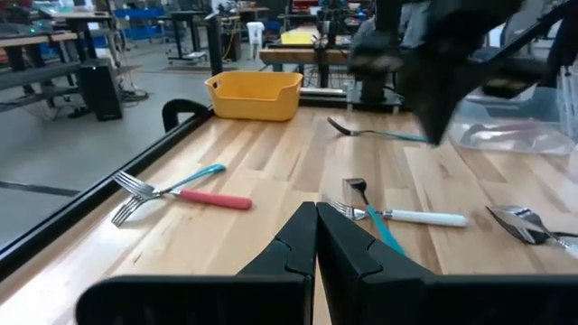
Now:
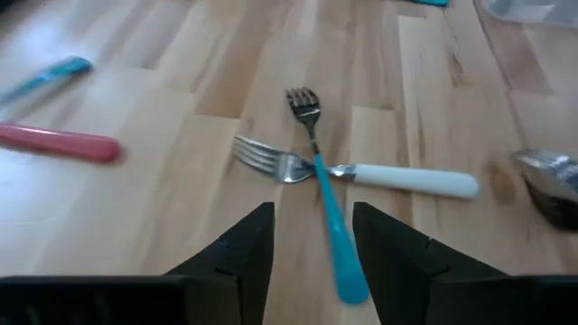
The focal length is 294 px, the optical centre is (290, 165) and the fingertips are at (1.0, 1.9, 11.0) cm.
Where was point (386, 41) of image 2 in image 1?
[398, 158]
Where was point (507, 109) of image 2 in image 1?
[479, 188]
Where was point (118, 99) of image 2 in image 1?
[244, 184]
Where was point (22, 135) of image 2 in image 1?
[197, 196]
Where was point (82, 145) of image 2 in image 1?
[232, 201]
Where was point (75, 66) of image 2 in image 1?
[216, 168]
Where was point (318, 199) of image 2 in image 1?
[372, 227]
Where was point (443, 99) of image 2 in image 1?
[439, 184]
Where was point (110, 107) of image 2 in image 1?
[240, 187]
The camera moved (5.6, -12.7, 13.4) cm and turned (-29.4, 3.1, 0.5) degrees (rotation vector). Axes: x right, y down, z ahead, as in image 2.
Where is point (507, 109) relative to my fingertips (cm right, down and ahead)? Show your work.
Match in image 1: (479, 188)
Lens distortion: small
With the camera's turn undone = (479, 188) rotated by (29.4, -3.1, -0.5) degrees = (474, 29)
Shift in y = 29 - 109 = -80 px
Pixels from centre = 29 - 165 = -136 px
Depth = (focal length × move down - pixels from centre × move ahead) / shift = (294 × (-12.7) - (-136) × 13.4) / (-80) = (-3733.8 - (-1822.4)) / (-80) = -1911.4 / (-80) = 23.9 cm
Right of the camera ≈ 17.8 cm
Down from the camera ≈ -4.6 cm
From the fingertips = (right, down, depth) - fingertips = (17.8, -4.6, 23.9) - (1.0, 1.9, 11.0) = (16.8, -6.5, 12.9) cm
Between the fingers? no
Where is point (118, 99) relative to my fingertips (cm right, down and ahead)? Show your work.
Match in image 1: (244, 184)
Lens distortion: small
With the camera's turn undone = (244, 184) rotated by (29.4, -3.1, -0.5) degrees = (221, 23)
Shift in x = 221 - 118 = 103 px
Pixels from centre = 221 - 290 = -69 px
Depth = (focal length × move right - pixels from centre × move ahead) / shift = (294 × 5.6 - (-69) × 13.4) / 103 = (1646.4 - (-924.6)) / 103 = 2571 / 103 = 25.0 cm
Right of the camera ≈ -14.8 cm
Down from the camera ≈ -5.6 cm
From the fingertips = (right, down, depth) - fingertips = (-14.8, -5.6, 25.0) - (1.0, 1.9, 11.0) = (-15.8, -7.5, 14.0) cm
Between the fingers? no
